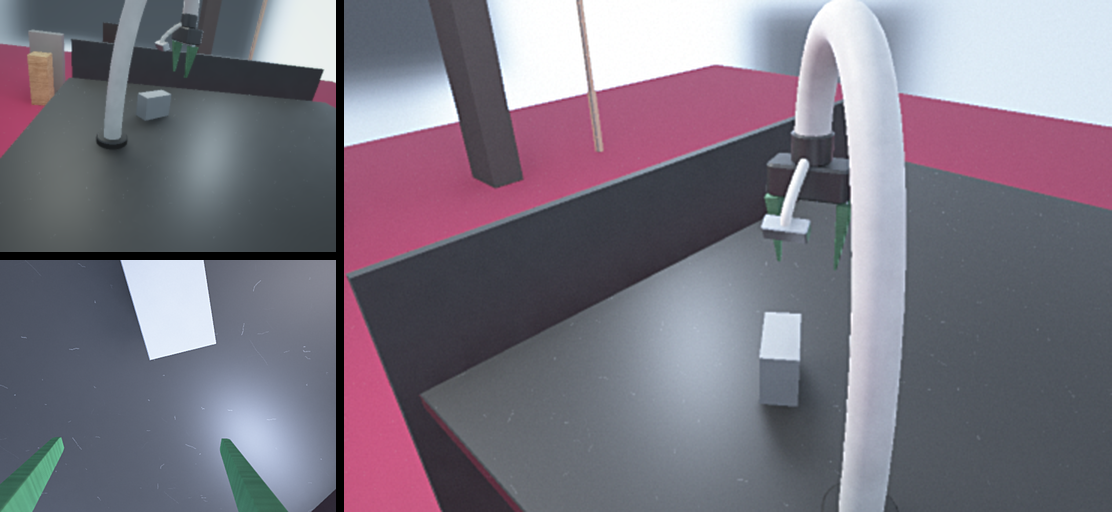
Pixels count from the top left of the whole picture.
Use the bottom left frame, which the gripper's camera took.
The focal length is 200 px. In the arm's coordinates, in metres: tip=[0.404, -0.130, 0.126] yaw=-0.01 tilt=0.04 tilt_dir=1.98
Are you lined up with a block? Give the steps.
Block: pixel (168, 293)
Where the gripper would land: (154, 355)
Error right in the picture ≈ 0.015 m
Error up in the picture ≈ 0.073 m
Picture right, in the arm's axes = (cos(yaw), sin(yaw)) = (cos(-0.01), sin(-0.01)) = (1.000, -0.010)
Picture up, in the arm's axes = (-sin(yaw), cos(yaw)) = (0.010, 1.000)
Move = error right × picture right + error up × picture up = 0.015 × (1.000, -0.010) + 0.073 × (0.010, 1.000) = (0.016, 0.073) m
Target = tip + move = (0.404, -0.130) + (0.016, 0.073) = (0.420, -0.057) m
Length of the move = √(0.016² + 0.073²) = 0.075 m
Lined up (within 0.02 m)? 0.075 ≥ 0.02, so no
